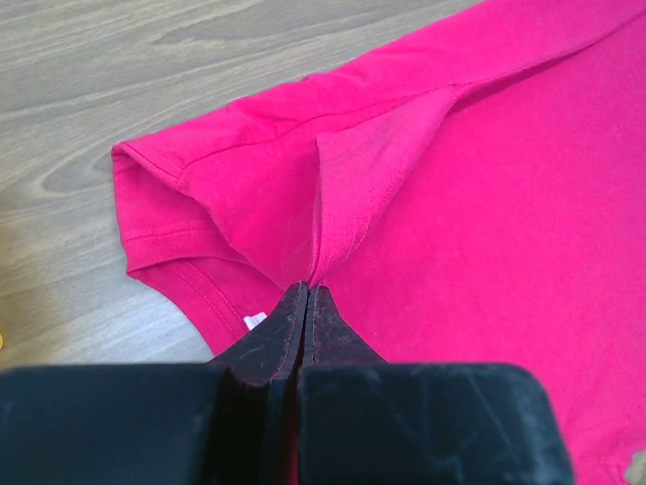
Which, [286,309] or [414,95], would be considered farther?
[414,95]

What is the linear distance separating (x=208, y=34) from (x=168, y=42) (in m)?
0.030

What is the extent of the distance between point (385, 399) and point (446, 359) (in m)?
0.275

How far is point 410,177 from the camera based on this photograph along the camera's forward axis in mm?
300

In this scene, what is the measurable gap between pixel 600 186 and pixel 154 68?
1.212 feet

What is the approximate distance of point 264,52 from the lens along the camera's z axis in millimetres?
302

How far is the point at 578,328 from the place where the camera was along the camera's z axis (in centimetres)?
30.8

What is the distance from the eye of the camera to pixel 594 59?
0.353 m

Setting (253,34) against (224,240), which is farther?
(253,34)

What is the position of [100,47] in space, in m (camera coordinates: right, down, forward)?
(-0.162, -0.144, 0.280)

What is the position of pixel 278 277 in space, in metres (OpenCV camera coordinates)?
(-0.031, 0.019, 0.260)

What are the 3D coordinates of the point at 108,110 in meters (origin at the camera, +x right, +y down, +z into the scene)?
(-0.152, -0.096, 0.274)

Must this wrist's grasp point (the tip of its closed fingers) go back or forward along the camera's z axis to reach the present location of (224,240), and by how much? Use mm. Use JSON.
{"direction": "forward", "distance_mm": 114}

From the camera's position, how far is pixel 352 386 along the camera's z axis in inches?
1.27

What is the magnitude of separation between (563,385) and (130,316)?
12.49 inches

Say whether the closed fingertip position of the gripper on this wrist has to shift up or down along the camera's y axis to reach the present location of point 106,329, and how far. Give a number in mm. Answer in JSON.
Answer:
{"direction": "down", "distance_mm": 36}

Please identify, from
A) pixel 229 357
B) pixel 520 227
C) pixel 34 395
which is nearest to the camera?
pixel 34 395

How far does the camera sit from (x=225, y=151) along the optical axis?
25.9 cm

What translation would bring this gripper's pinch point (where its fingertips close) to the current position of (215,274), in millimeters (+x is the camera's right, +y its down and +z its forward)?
(-68, 1, 113)

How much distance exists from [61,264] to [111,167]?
0.235ft

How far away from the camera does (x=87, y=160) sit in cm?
26.6

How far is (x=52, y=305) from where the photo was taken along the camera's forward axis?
0.813 ft

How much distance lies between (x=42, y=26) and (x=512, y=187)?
0.368m

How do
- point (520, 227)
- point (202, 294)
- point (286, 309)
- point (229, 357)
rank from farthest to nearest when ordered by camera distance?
point (520, 227)
point (202, 294)
point (286, 309)
point (229, 357)

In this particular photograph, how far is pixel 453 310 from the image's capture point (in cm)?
29.2

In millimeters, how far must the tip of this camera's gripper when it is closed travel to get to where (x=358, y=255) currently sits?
139
